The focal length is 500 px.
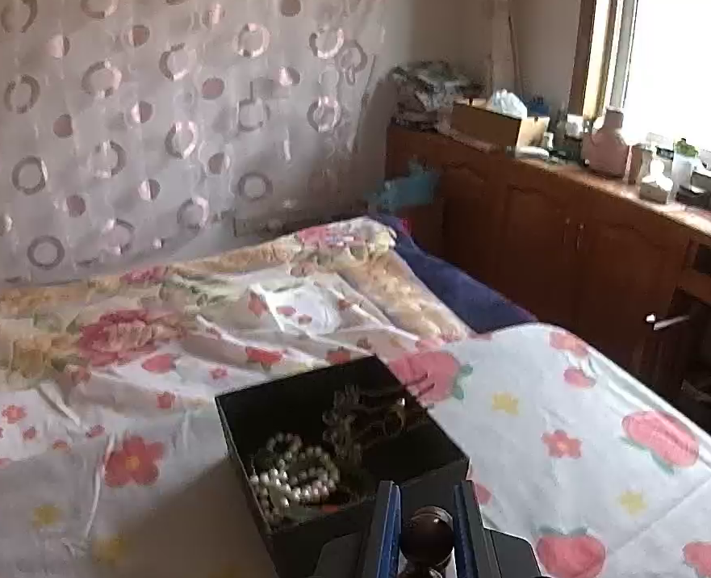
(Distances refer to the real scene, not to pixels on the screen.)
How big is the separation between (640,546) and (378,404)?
0.218m

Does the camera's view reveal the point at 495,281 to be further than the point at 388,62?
No

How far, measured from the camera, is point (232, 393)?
1.109 feet

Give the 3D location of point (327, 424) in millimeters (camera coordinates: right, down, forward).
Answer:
(-23, 102, 367)

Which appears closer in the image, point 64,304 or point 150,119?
point 64,304

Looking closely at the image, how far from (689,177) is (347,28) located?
1.503m

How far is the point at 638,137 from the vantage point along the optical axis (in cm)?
155.7

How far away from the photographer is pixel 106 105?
166.8cm

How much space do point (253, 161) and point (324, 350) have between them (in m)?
1.353

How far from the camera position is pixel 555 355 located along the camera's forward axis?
0.487 m

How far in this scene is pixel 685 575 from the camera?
0.237 meters

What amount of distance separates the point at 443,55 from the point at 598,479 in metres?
2.347

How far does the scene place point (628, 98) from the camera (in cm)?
175.0

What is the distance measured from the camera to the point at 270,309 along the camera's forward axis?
1062mm

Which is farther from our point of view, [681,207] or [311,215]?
[311,215]

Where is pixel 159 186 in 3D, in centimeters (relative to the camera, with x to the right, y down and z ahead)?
(-80.9, -44.1, 190.9)

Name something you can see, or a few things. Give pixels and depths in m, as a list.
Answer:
- black jewelry box (340, 462): 0.338 m

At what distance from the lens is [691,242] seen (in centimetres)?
113.3
